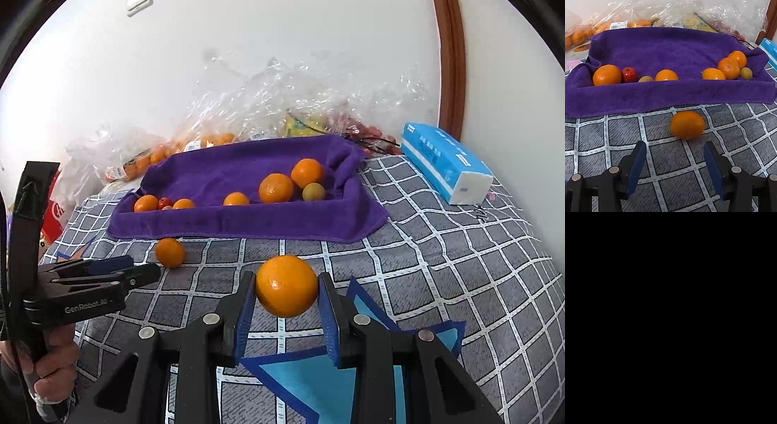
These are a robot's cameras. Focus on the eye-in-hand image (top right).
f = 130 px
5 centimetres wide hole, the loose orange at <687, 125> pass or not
Yes.

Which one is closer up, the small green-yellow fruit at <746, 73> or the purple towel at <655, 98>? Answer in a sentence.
That would be the purple towel.

